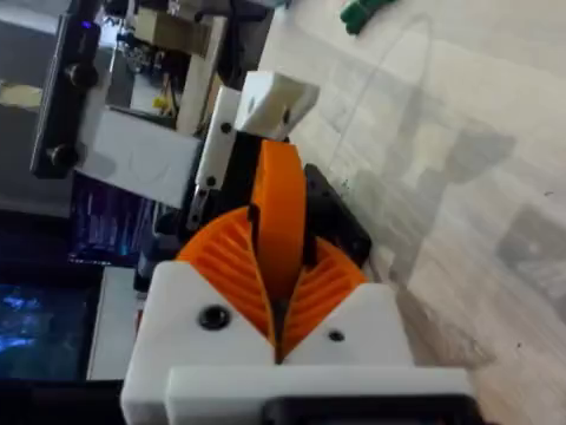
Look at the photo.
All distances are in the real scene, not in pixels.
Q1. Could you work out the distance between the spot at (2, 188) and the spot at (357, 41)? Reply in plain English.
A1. Straight-line distance, the spot at (2, 188) to the spot at (357, 41): 3131 millimetres.

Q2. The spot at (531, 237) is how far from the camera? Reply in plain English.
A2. The depth of the spot at (531, 237) is 281 millimetres.

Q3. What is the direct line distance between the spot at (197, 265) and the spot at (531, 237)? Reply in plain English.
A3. The spot at (197, 265) and the spot at (531, 237) are 222 millimetres apart.

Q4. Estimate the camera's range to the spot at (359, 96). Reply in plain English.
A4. In this image, the depth of the spot at (359, 96) is roughly 515 millimetres.

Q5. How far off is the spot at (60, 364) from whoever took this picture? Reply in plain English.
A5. Measured from the camera, the spot at (60, 364) is 3362 millimetres away.

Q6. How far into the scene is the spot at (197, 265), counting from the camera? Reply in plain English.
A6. From the viewpoint of this photo, the spot at (197, 265) is 169 millimetres away.

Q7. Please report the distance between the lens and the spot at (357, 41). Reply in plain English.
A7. The estimated depth of the spot at (357, 41) from the camera is 540 millimetres.

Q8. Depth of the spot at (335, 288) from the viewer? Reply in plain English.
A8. Measured from the camera, the spot at (335, 288) is 166 millimetres away.

